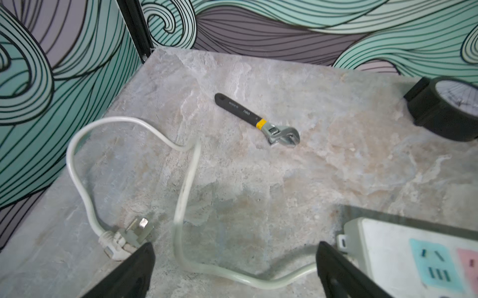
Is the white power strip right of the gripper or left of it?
right

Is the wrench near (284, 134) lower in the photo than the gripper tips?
no

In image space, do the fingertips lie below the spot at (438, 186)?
yes

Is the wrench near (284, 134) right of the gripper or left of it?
right

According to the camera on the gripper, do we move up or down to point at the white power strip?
down

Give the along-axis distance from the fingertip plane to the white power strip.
29 millimeters

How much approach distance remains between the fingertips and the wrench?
171 millimeters

